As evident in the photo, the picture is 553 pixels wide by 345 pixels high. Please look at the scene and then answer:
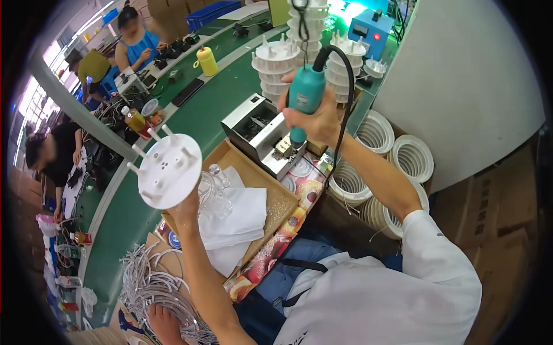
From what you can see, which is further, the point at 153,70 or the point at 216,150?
the point at 153,70

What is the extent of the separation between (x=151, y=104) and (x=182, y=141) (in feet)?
1.809

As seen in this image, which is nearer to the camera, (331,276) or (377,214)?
(331,276)

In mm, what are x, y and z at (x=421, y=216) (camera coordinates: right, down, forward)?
(243, 81, 224)

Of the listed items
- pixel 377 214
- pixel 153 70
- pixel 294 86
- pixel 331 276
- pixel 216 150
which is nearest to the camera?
pixel 294 86

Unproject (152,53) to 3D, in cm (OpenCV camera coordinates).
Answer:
(-92.8, -84.2, 81.9)

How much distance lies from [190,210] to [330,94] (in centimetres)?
26.3

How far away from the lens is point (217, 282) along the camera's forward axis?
27.0 centimetres

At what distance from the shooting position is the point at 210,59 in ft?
2.004

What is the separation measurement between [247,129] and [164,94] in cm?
59.8

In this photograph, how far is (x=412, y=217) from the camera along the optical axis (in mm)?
241

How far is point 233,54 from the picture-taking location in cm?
71.7

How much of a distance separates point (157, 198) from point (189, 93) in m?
0.641

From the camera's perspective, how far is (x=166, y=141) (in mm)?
208

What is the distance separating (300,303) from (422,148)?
0.774 meters

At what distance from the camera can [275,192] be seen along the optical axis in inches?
19.10

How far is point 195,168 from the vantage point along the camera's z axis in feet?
0.635

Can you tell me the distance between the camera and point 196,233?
0.253 meters

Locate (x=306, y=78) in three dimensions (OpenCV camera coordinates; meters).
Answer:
(0.030, -0.104, 0.183)

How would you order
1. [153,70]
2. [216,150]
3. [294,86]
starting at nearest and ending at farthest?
[294,86], [216,150], [153,70]

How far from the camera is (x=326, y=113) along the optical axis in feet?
0.752

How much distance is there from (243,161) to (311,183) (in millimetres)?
211
